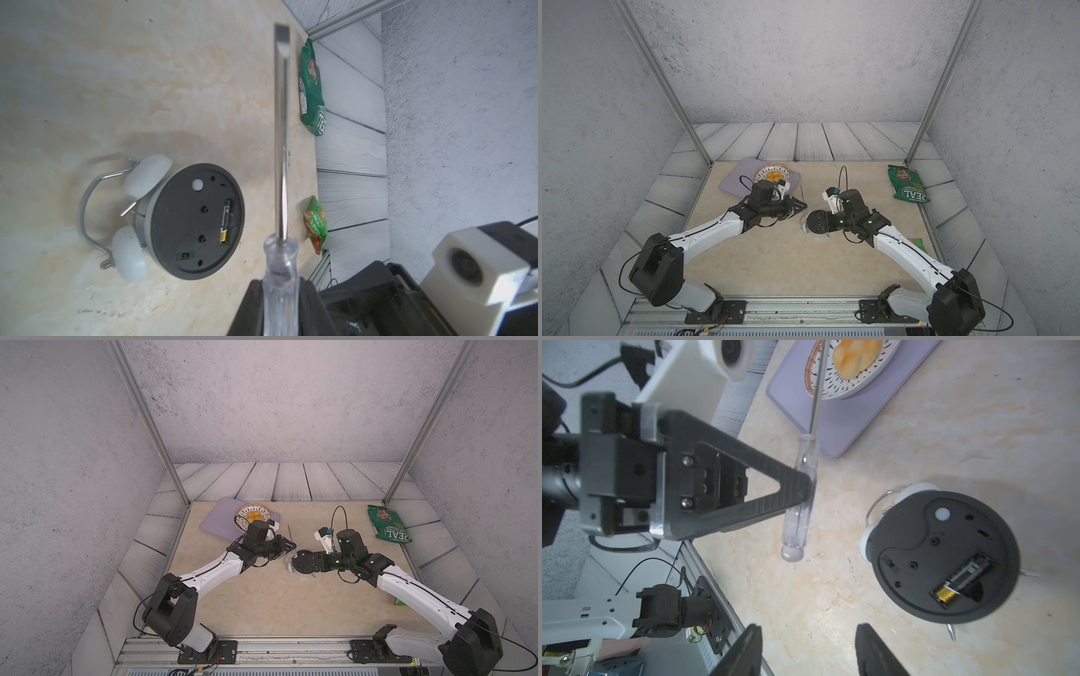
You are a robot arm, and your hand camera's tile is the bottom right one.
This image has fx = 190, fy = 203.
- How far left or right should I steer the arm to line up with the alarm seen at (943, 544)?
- 12.2 cm right
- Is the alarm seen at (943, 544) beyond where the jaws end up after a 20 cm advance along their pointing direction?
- no
